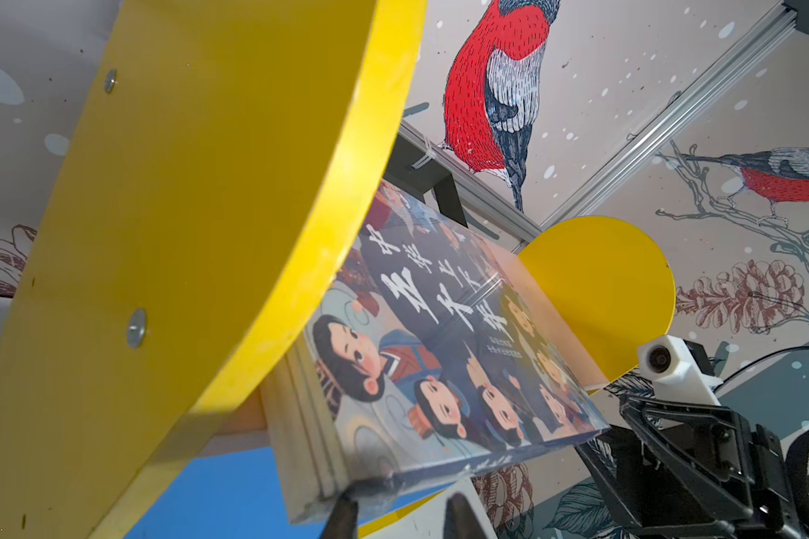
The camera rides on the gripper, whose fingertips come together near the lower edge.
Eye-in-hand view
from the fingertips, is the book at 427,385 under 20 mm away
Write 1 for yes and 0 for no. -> 0
